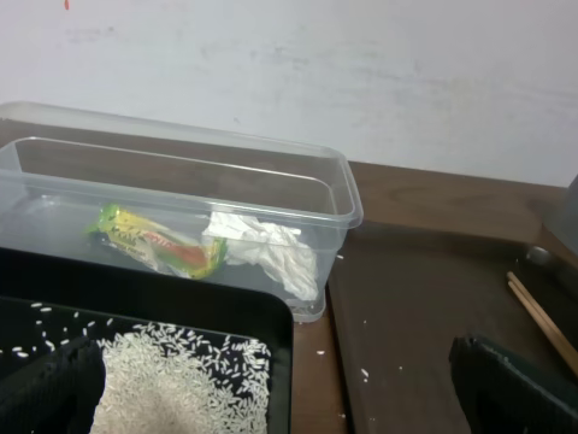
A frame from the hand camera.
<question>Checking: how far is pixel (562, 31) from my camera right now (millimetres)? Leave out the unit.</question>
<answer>569</answer>
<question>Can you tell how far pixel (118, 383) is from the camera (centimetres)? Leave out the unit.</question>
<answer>24.8</answer>
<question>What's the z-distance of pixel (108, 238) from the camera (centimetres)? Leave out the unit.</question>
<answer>28.5</answer>
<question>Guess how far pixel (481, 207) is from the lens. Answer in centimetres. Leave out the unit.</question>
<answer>58.4</answer>
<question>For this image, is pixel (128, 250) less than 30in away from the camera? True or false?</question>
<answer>true</answer>
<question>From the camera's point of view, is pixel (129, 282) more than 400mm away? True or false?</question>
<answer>false</answer>
